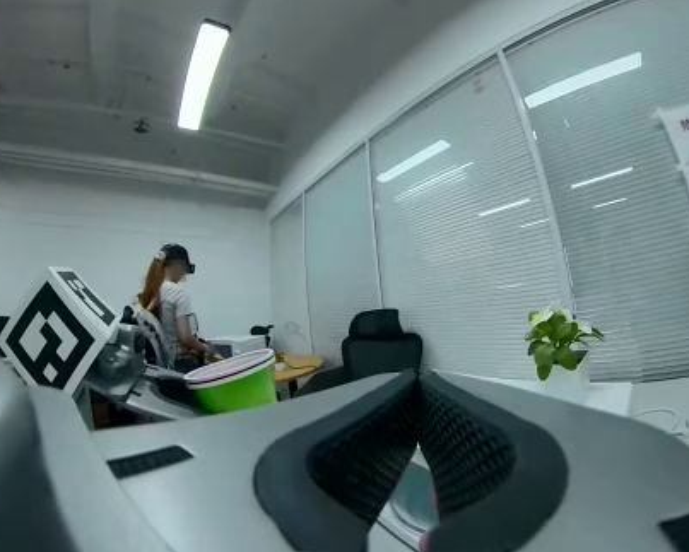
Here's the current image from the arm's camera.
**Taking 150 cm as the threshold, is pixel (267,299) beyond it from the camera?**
yes

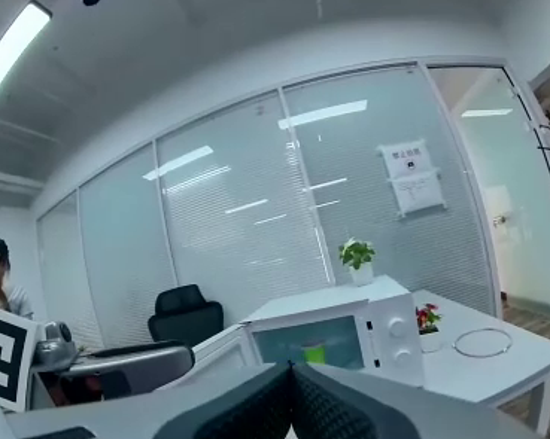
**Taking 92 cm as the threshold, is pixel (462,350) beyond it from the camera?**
no

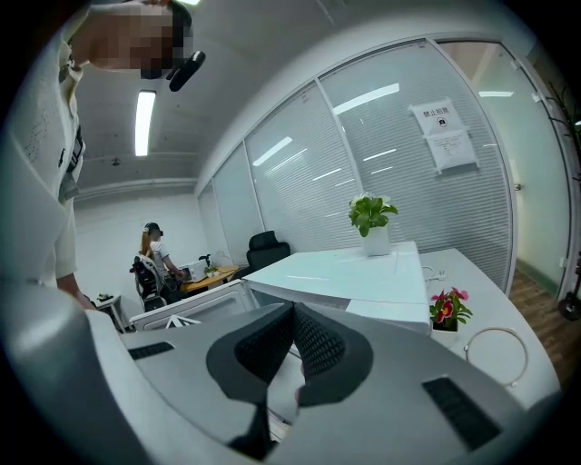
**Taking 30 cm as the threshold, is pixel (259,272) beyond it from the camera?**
yes

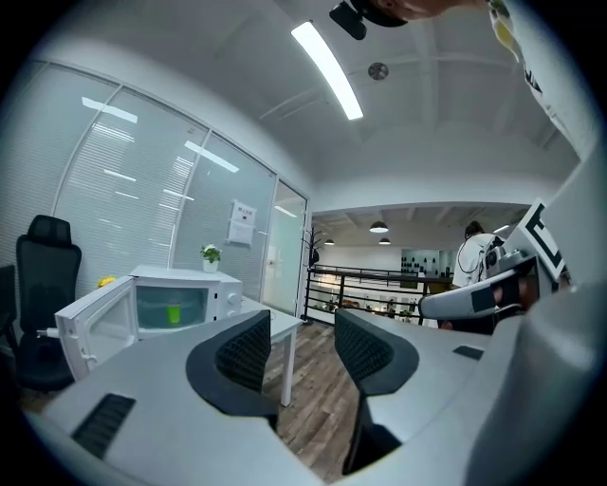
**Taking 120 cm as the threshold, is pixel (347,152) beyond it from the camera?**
yes

